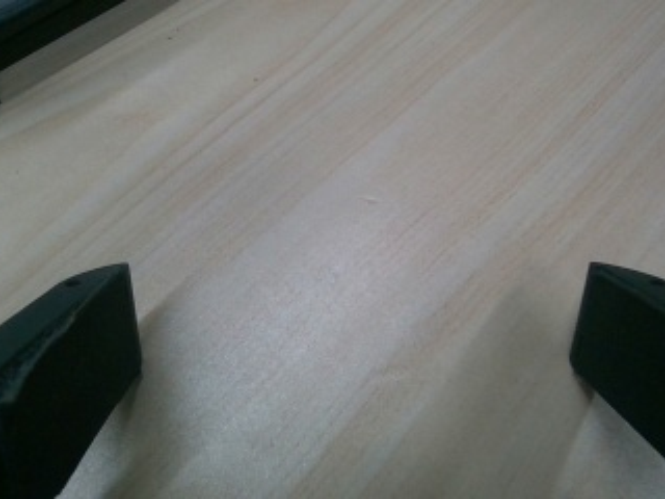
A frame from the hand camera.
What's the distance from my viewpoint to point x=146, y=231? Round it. It's roughly 15cm from the lens.
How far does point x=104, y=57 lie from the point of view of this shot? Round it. About 19cm from the camera.
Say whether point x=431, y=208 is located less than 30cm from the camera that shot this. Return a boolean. true
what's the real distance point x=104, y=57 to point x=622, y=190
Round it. Roughly 21cm in a straight line.
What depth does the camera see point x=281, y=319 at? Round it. I'd estimate 14cm.
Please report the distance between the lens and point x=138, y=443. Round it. Maybe 12cm.
